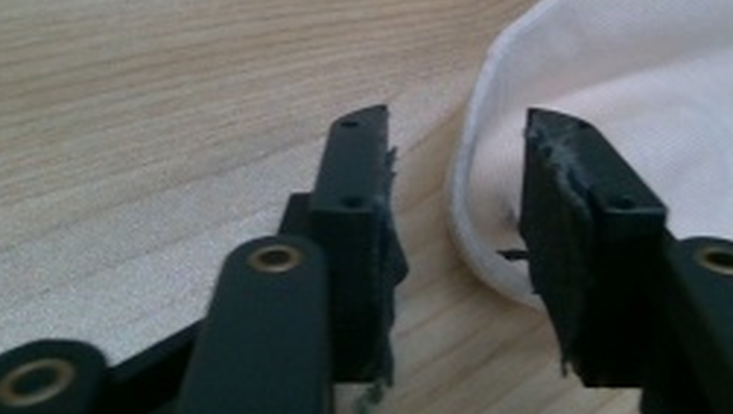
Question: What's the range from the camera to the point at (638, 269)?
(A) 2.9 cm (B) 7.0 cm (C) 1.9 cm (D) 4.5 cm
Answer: B

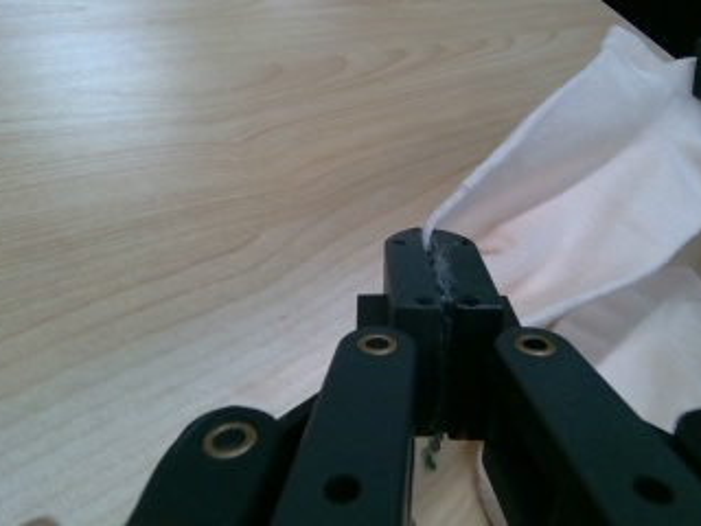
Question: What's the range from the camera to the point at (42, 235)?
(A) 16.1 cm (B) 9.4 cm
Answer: A

